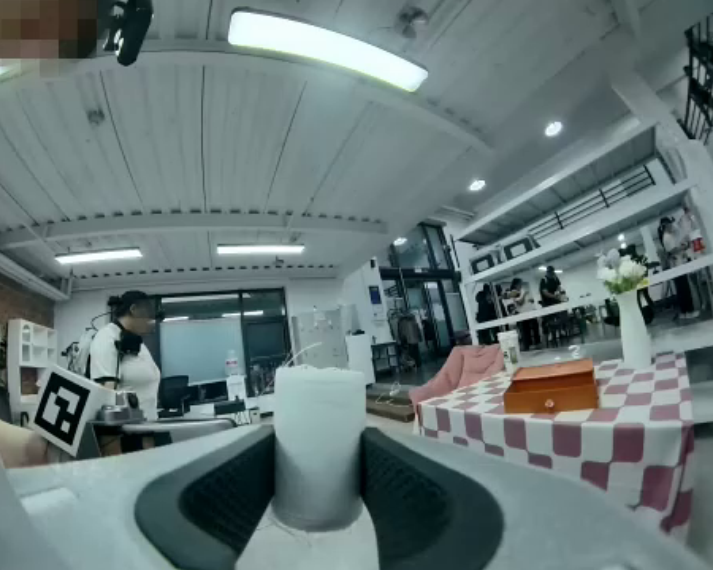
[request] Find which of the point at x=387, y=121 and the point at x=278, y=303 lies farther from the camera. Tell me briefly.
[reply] I'd go with the point at x=278, y=303.
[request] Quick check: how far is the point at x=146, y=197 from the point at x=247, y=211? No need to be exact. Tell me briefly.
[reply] Looks like 1.2 metres.
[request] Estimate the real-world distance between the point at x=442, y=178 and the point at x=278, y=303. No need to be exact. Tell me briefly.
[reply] ~3.8 metres
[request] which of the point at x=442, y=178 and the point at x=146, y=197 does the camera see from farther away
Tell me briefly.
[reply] the point at x=442, y=178
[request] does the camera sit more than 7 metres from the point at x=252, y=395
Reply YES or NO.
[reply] NO.
